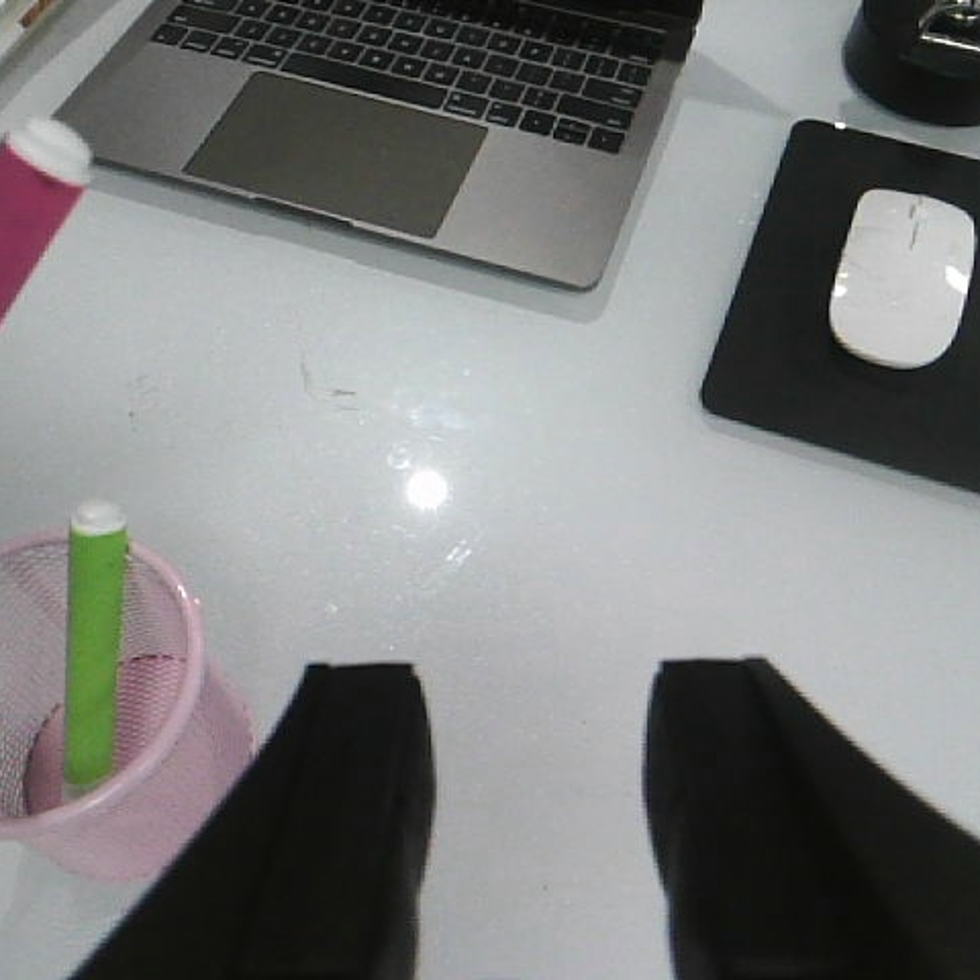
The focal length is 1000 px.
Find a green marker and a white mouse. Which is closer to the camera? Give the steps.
Green marker: at (96, 542), depth ≈ 28.5 cm
White mouse: at (909, 250), depth ≈ 47.0 cm
Compare the depths: 28.5 < 47.0
Closer to the camera: green marker
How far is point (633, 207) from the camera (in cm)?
51.8
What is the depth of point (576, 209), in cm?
50.4
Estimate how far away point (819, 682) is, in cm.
38.7
